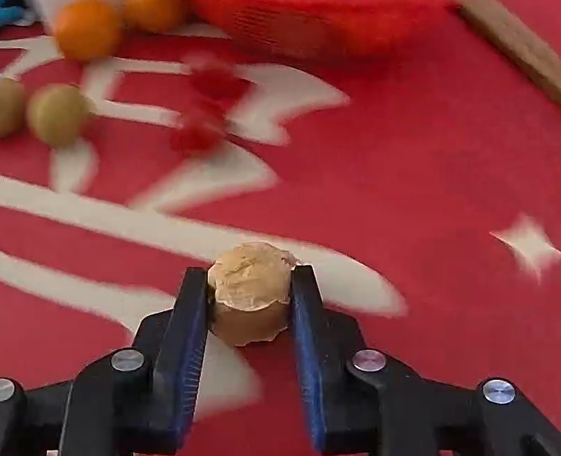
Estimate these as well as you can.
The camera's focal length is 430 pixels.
What's the camera depth reading for the tan papery fruit located at (251, 293)? Tell me briefly. Answer: Somewhere near 10.8 cm.
Let me know the depth of the point at (505, 127). Answer in a sentence. Answer: It's 16.5 cm away.
Which is closer: the point at (275, 448), the point at (458, 285)? Tell me briefly. Answer: The point at (275, 448), I think.
Estimate how far from the lens the point at (497, 230) is. Tell me briefly. Answer: 14.1 cm from the camera.
Depth of the point at (345, 292) from the viewer? Tell me briefly. Answer: Approximately 13.2 cm.
Would the point at (542, 89) be more than 10 cm from the camera in this shot? Answer yes or no. Answer: Yes.
How far is the point at (46, 179) from me, looking through this camera? Tell me briefly. Answer: 15.6 cm or so.
The point at (505, 127) to the tan papery fruit located at (251, 293), how far? Tell me briefly. Answer: Straight line: 13.4 cm.
